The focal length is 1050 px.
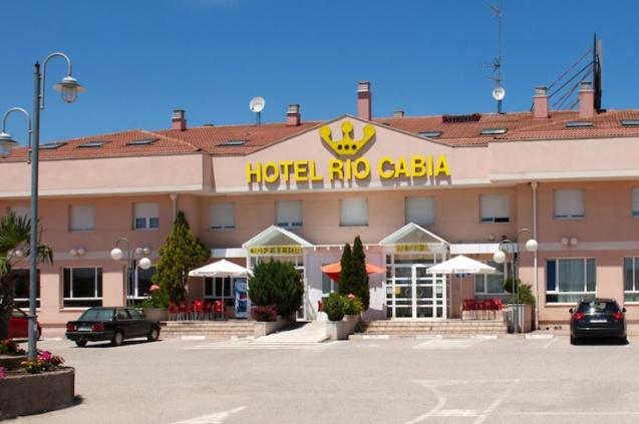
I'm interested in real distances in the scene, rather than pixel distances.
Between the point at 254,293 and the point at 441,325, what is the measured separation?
6.75 meters

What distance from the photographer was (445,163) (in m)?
38.8

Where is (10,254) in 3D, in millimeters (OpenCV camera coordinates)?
(-6131, 836, 20750)

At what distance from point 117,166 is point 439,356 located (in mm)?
19316

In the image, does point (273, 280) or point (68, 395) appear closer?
point (68, 395)

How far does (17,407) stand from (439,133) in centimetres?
2922

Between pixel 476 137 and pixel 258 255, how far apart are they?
9.55 metres

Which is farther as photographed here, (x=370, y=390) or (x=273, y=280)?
(x=273, y=280)

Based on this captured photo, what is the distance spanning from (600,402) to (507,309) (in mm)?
19561

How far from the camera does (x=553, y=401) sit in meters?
16.7

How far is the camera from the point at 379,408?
16.3 m

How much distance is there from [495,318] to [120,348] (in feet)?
43.3

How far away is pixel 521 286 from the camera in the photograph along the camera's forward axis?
3681cm

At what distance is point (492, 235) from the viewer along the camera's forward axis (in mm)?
39094

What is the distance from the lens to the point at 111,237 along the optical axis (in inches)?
1656

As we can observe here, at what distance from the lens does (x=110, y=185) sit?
4134 centimetres

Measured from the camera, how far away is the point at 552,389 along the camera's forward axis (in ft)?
60.1

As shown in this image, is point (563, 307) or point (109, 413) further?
point (563, 307)

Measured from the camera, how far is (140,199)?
4209 centimetres

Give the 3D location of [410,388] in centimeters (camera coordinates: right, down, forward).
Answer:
(166, 321, 1903)

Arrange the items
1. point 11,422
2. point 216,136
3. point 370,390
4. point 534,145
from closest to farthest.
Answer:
point 11,422, point 370,390, point 534,145, point 216,136

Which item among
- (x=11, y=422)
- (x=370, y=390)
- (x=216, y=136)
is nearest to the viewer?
(x=11, y=422)

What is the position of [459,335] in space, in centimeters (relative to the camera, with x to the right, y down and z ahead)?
(470, 413, 3497)
